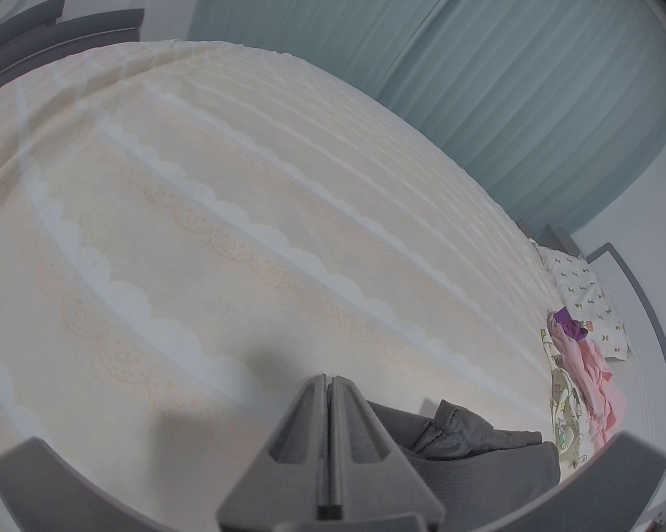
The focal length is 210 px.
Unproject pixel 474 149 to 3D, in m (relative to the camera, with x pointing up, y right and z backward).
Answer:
(0.696, 0.847, -1.033)

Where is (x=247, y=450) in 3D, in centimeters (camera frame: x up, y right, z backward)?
(-7.3, -3.3, -6.3)

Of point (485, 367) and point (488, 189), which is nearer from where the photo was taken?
point (485, 367)

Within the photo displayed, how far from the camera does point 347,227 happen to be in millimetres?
167

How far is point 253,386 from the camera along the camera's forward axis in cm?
7.9

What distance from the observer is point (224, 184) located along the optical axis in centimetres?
13.1

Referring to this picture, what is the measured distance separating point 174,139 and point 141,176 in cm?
5.3

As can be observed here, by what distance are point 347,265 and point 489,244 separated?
390 millimetres

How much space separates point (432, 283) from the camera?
0.183 meters

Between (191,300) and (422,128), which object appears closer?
(191,300)

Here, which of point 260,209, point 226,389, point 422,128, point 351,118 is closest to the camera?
point 226,389

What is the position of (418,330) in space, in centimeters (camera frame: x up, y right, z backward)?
(-4.6, 6.2, -14.4)

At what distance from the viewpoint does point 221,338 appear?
8.3cm

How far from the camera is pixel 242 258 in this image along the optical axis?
0.359ft

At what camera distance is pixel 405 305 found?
150 mm

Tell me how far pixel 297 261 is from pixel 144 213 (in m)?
0.095

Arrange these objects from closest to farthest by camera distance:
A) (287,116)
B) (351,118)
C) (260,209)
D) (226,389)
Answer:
1. (226,389)
2. (260,209)
3. (287,116)
4. (351,118)

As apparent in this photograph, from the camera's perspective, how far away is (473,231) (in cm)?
35.2

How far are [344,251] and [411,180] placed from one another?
0.243 metres

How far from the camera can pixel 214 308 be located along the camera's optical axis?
8.9cm

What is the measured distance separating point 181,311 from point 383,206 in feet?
0.658

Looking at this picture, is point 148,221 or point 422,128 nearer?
point 148,221

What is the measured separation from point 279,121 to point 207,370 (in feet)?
0.876
